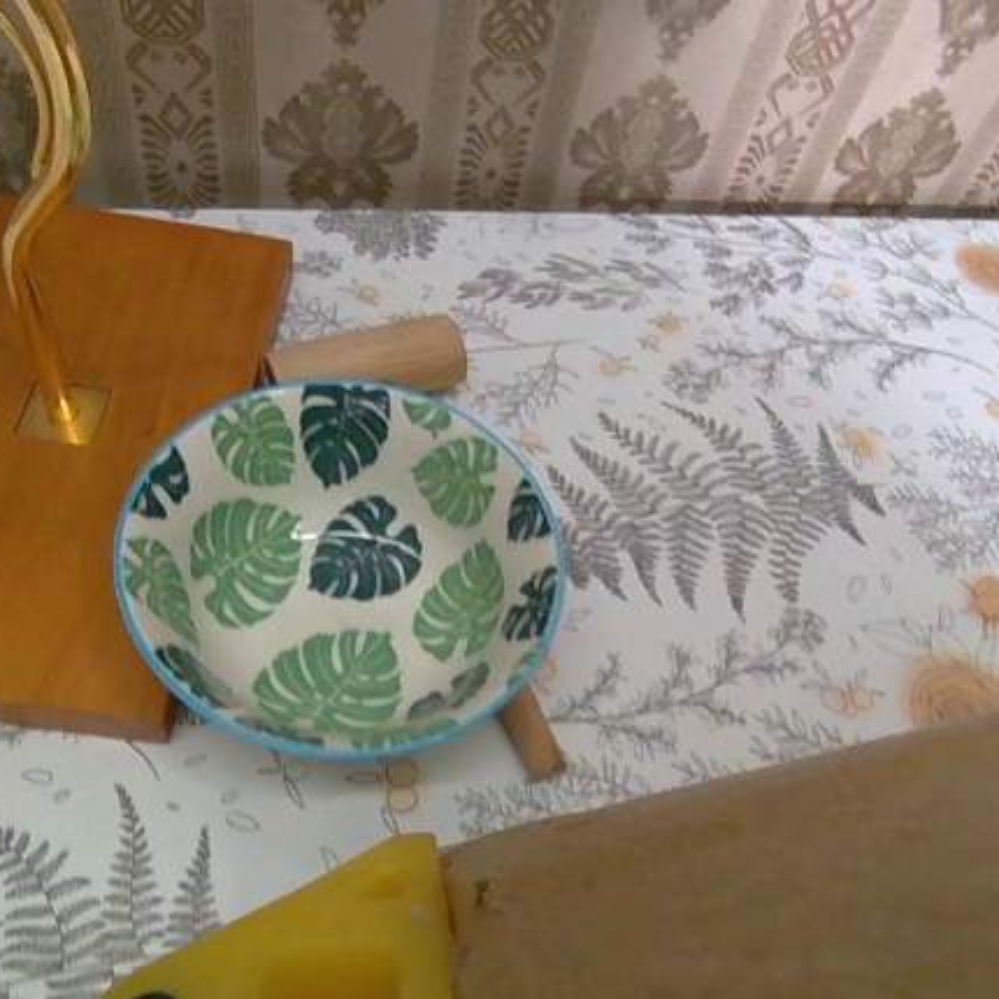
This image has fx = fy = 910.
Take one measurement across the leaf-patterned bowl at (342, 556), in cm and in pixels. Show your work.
True size ≈ 12.2 cm
Edge pixels: (115, 569), (565, 569)
Size in pixels = 565 − 115 = 450 px
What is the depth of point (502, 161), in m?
0.425
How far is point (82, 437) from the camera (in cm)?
30.2
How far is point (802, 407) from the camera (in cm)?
38.5
